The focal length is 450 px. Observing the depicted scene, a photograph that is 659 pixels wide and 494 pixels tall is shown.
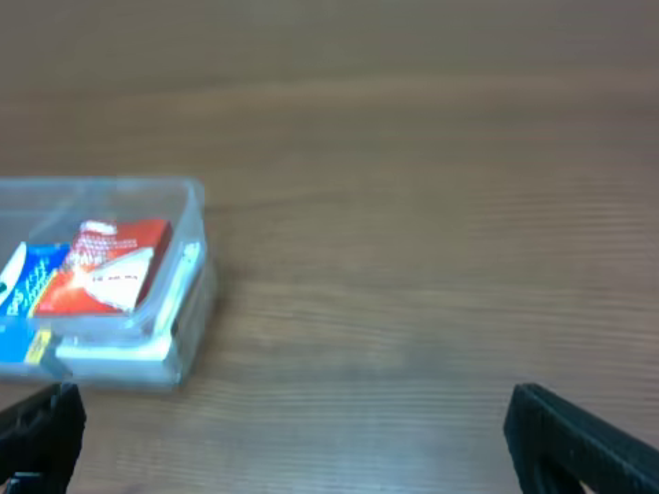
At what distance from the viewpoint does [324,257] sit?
398 millimetres

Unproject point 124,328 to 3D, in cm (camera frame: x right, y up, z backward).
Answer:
(-12.7, -5.1, -26.5)

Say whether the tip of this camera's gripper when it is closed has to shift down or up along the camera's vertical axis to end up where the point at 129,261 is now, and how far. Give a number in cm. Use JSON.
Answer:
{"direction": "up", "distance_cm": 2.4}

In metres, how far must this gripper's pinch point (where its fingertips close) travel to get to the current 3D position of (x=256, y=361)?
0.24

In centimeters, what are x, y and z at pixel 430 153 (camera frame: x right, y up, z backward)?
(10.7, 10.1, -49.0)

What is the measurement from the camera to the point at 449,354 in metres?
0.33

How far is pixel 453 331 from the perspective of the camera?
33.9cm

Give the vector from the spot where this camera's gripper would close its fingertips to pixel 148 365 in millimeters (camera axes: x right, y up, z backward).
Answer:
(-110, -44, -189)

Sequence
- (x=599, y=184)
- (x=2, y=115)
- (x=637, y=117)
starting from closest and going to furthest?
(x=599, y=184)
(x=637, y=117)
(x=2, y=115)

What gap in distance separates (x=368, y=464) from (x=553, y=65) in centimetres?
55.7

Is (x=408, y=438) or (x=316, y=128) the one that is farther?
(x=316, y=128)

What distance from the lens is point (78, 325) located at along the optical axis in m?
0.27

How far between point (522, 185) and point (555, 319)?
153 millimetres

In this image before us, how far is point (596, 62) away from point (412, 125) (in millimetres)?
268

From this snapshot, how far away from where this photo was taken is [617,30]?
0.58 metres

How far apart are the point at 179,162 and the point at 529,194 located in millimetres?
377

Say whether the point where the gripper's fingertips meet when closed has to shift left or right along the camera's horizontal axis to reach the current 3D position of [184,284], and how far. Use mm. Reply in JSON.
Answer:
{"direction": "left", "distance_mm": 91}

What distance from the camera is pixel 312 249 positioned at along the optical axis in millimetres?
406

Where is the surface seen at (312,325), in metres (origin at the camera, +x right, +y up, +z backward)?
(-0.014, -0.062, -0.350)

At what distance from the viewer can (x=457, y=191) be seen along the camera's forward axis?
44.5 centimetres

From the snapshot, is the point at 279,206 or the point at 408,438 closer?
the point at 408,438

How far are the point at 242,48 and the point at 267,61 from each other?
38mm

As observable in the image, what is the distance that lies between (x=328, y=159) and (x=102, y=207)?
24.7 cm

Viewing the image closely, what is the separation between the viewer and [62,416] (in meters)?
0.08

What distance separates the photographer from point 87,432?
0.30 m

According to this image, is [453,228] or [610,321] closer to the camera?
[610,321]

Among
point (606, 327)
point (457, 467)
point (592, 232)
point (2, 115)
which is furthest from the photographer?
point (2, 115)
